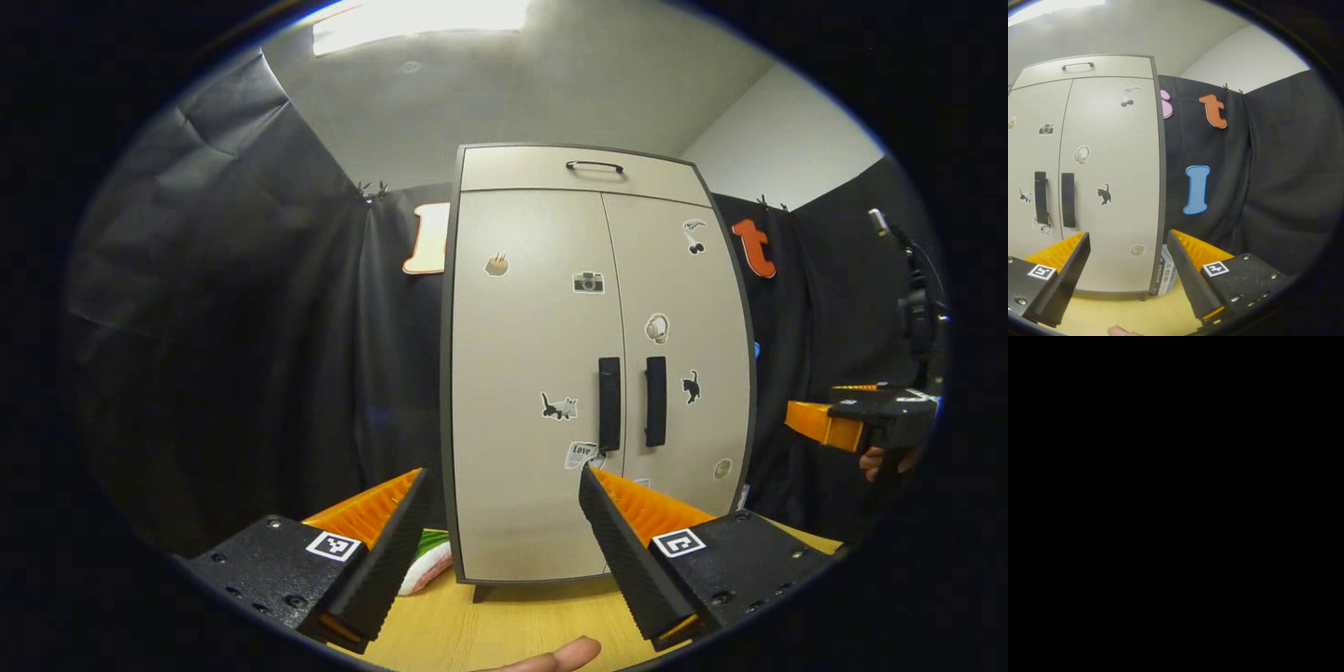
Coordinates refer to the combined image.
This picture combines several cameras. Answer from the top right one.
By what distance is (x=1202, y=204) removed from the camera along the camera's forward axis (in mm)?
889

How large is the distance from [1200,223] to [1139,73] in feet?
3.04

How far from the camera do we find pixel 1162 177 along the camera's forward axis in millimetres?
370

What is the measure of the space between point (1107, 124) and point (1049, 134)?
16.5 centimetres

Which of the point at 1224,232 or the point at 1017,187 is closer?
the point at 1017,187

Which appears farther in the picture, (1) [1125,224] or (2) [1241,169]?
(2) [1241,169]

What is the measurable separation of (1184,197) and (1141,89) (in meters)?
0.67

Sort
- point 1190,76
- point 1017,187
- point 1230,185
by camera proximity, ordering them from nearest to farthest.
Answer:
point 1017,187 < point 1230,185 < point 1190,76

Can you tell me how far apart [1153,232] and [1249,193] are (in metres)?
0.79

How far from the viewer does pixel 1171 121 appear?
854 mm

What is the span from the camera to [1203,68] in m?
1.43

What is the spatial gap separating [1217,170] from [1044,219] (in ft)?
2.98

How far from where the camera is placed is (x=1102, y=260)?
0.999 feet

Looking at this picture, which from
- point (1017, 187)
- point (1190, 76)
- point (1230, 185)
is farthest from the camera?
point (1190, 76)

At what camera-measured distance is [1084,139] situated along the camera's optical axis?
30.6 cm

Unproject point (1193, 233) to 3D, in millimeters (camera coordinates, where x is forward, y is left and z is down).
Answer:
(877, -140, 464)

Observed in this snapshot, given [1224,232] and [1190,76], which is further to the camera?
[1190,76]

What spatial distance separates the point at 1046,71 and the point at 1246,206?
1.31 metres

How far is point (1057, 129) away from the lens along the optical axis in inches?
11.27

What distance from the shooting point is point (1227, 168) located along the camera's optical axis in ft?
3.06

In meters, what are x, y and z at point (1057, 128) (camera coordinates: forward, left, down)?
(0.287, 0.297, -0.125)

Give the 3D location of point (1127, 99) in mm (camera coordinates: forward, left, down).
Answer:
(356, 119, -215)

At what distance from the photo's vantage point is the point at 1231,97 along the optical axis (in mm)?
1008
